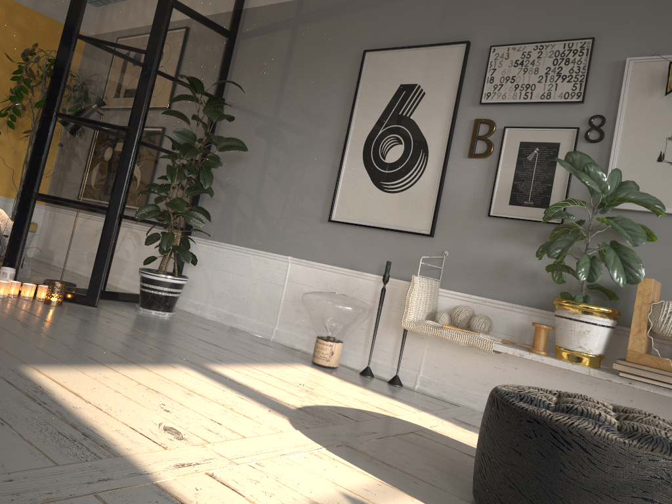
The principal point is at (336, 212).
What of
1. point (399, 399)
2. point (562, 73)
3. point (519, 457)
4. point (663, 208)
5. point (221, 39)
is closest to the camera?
point (519, 457)

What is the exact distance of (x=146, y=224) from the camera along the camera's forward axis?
4.57 metres

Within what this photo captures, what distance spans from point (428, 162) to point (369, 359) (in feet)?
4.09

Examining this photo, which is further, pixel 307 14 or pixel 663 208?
pixel 307 14

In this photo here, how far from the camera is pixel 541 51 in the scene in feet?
10.8

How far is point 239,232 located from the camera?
454 centimetres

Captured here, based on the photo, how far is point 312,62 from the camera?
14.5 feet

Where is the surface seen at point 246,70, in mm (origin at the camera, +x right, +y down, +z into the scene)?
(-753, -1192, 4882)

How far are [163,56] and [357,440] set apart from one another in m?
3.48

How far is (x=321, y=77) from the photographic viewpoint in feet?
14.2

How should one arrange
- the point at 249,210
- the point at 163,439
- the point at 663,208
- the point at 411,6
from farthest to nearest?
the point at 249,210 > the point at 411,6 > the point at 663,208 > the point at 163,439

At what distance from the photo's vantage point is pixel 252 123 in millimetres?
4706

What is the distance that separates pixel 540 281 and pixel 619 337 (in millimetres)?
463

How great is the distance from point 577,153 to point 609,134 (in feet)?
1.47

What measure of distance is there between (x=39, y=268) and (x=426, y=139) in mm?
2654

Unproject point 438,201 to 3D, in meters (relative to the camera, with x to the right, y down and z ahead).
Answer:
(0.61, -0.06, 3.49)

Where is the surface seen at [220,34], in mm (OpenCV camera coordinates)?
(-984, -1511, 4931)

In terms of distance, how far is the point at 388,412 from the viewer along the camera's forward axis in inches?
104

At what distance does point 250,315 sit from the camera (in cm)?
429

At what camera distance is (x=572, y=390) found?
2860 mm

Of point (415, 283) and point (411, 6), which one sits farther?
point (411, 6)

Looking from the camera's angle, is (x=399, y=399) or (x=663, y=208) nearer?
(x=663, y=208)

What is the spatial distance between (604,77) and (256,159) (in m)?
2.56
